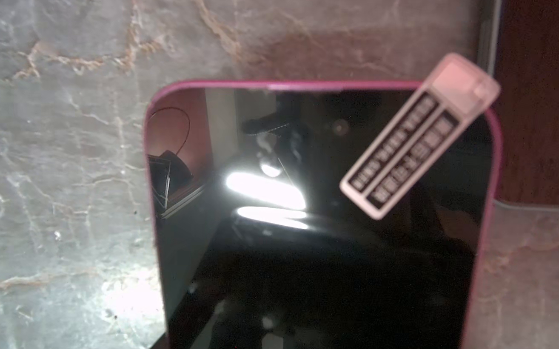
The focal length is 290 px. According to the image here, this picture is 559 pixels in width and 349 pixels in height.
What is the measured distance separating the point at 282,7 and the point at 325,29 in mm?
15

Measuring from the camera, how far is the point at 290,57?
89 millimetres

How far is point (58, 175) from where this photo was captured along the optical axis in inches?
3.85

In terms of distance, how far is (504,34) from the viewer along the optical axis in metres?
0.078

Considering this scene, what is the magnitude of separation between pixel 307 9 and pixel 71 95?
0.079m

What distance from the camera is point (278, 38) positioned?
8.9 centimetres

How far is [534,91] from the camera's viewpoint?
0.261 ft

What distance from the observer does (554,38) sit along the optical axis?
78 mm

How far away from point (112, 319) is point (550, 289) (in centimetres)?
14.9

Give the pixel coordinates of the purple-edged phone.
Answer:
[324, 234]

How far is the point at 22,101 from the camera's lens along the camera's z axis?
0.096m

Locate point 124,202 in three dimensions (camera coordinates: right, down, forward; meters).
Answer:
(-0.050, 0.009, 0.097)

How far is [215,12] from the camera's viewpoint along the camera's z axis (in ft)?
0.295

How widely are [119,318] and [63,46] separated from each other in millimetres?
85

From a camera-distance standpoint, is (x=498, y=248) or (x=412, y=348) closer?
(x=412, y=348)

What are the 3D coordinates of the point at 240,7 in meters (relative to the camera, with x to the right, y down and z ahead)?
(-0.012, -0.048, 0.089)

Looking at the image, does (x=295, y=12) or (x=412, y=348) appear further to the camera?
(x=295, y=12)
